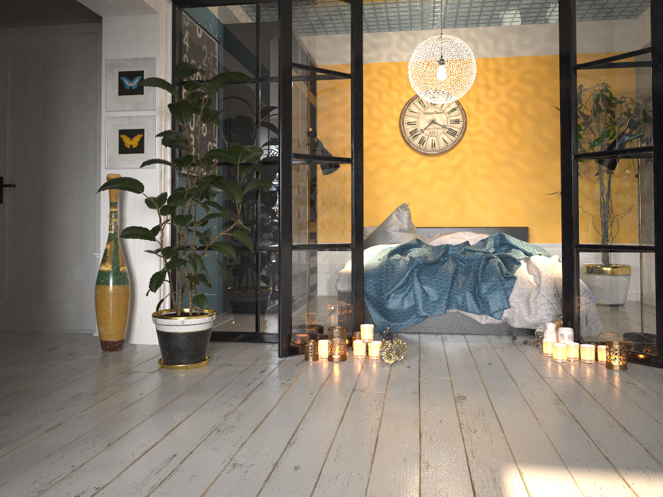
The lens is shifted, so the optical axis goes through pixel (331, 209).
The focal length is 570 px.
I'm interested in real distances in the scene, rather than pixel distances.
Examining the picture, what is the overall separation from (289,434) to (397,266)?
226 centimetres

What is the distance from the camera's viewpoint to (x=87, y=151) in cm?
433

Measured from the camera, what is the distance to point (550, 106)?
6.17 m

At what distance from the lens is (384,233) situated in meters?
5.45

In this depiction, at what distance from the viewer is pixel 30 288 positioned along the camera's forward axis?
4374 millimetres

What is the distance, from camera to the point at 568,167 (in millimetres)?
3568

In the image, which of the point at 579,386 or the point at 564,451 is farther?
the point at 579,386

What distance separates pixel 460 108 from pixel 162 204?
4019mm

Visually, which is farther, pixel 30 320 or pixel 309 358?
pixel 30 320

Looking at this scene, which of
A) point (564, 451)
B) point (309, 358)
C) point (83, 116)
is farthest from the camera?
point (83, 116)

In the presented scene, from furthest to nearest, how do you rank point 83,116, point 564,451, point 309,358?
point 83,116 → point 309,358 → point 564,451

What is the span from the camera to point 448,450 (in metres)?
2.01

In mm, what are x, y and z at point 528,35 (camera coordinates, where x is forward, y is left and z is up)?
(6230, -2137, 1888)

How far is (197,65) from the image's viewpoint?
3986mm

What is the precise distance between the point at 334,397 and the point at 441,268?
1813 millimetres

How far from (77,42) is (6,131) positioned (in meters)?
0.89

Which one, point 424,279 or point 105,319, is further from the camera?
point 424,279

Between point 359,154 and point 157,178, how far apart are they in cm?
136

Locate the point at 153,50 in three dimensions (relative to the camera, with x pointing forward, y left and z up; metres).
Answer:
(3.88, 1.20, 1.08)

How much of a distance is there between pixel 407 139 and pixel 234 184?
10.9 ft

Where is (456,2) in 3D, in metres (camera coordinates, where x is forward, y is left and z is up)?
(5.60, -1.23, 2.03)

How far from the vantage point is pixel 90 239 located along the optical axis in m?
4.29

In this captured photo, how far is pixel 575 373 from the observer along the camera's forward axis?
3.05 m
